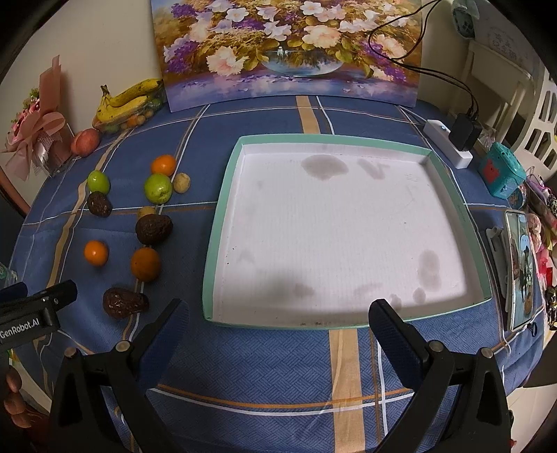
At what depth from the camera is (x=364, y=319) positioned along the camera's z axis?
0.558 feet

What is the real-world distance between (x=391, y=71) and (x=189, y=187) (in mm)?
477

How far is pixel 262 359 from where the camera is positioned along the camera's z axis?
6.25 inches

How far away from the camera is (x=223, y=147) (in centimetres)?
29.4

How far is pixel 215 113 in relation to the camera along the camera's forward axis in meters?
0.358

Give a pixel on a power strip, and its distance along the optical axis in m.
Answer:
(449, 146), 0.268 m

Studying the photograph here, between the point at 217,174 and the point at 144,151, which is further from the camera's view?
the point at 144,151

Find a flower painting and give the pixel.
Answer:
(289, 52)

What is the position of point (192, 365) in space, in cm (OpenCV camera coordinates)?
(-7.6, 11.2, 15.5)

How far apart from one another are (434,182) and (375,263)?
0.589 feet

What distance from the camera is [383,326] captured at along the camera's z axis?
0.083 m

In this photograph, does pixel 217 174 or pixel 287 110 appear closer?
pixel 217 174

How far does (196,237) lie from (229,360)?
13.2cm

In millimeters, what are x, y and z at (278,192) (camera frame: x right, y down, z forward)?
(2, -54, 244)

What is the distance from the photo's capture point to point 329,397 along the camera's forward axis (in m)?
0.137

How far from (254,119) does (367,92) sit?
269 mm

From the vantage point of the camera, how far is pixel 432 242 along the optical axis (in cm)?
20.1

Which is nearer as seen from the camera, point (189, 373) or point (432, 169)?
point (189, 373)

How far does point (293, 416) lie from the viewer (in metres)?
0.129
